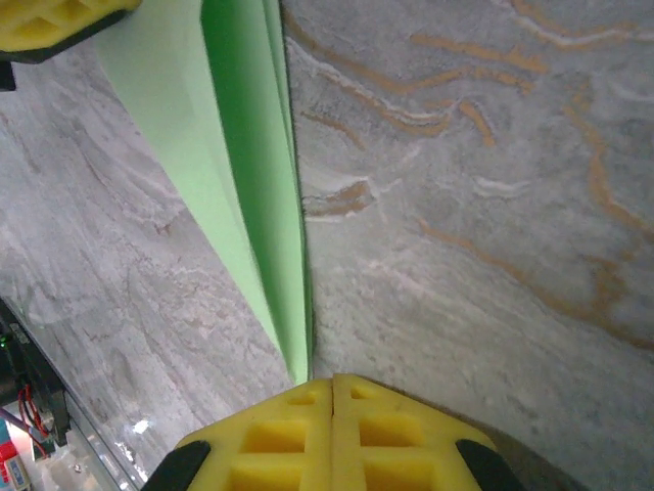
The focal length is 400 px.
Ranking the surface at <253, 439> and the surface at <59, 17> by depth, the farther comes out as the surface at <59, 17>.
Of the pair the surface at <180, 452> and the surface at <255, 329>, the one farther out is the surface at <255, 329>.
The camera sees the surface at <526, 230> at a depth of 0.06 meters.
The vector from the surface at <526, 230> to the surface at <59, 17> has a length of 0.13 meters.
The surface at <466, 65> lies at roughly 0.06 meters from the camera.
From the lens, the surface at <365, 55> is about 0.07 meters away.
